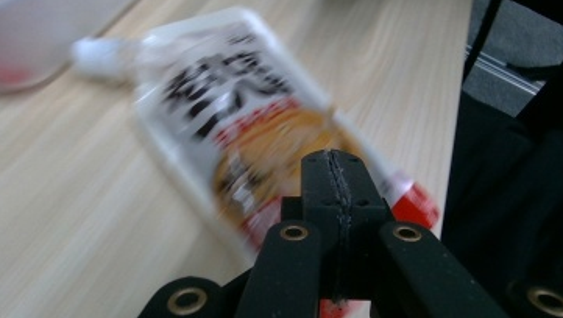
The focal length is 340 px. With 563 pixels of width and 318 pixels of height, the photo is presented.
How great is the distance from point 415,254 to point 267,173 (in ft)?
0.289

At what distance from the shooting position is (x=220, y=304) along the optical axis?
55mm

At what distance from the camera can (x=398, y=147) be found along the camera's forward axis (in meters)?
0.184

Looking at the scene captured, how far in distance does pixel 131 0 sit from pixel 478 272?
275 mm

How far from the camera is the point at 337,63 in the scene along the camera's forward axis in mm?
204

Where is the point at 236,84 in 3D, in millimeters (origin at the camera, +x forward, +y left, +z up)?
(159, 21, 35)

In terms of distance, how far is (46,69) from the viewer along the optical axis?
6.13 inches

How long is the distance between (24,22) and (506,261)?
0.295 m

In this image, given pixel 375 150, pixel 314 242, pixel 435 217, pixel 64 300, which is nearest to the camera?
pixel 314 242

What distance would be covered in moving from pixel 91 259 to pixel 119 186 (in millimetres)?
31

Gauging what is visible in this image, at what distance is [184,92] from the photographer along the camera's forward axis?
155 mm

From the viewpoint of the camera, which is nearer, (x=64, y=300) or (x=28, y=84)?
(x=64, y=300)

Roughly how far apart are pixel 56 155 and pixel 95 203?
0.029 meters

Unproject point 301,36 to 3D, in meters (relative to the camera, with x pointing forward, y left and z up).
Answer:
(0.209, -0.013, 0.076)

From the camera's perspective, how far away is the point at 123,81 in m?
0.166

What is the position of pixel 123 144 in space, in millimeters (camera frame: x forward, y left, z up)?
(157, 71, 7)

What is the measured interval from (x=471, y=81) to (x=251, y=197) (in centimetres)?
132.9

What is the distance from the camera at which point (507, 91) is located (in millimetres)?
1229

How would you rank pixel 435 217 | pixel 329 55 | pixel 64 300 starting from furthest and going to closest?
pixel 329 55 → pixel 435 217 → pixel 64 300

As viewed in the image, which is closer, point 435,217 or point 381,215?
point 381,215

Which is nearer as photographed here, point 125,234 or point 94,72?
point 125,234

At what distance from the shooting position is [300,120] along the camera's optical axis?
0.516 ft

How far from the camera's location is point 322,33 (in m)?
0.213
